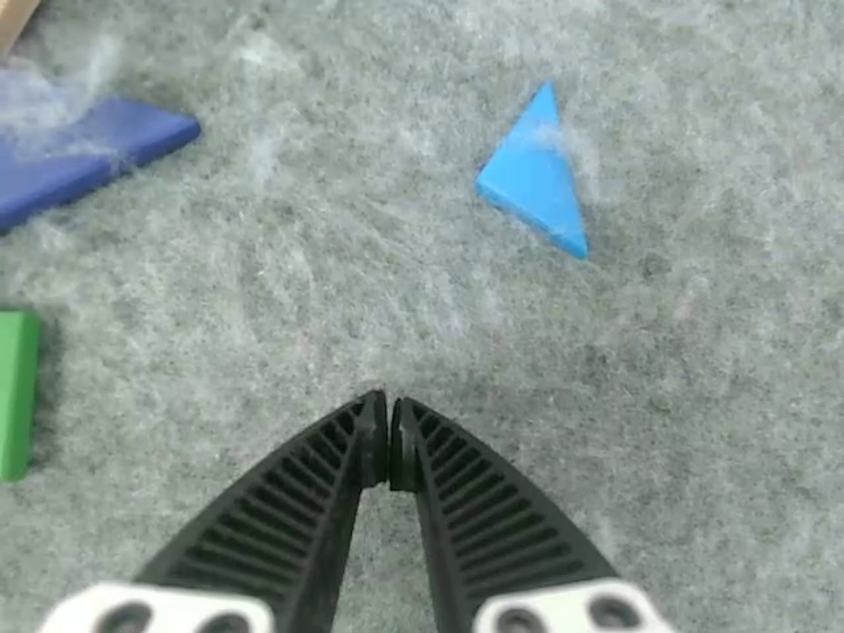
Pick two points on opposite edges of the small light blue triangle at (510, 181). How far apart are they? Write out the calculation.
Real size ≈ 2.7 cm
Endpoints: (477, 189), (570, 169)
Size in the image = √((570 − 477)² + (189 − 169)²) = 95 px
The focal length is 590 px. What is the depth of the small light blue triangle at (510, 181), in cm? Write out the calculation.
Distance = focal length × real size ÷ size in the image = 590 × 2.7 ÷ 95 = 16.8 cm
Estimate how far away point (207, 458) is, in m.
0.141
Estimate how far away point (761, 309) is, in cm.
17.2
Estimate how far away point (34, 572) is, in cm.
13.1
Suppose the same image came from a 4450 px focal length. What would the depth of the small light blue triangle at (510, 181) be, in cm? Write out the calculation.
Distance = focal length × real size ÷ size in the image = 4450 × 2.7 ÷ 95 = 126.5 cm
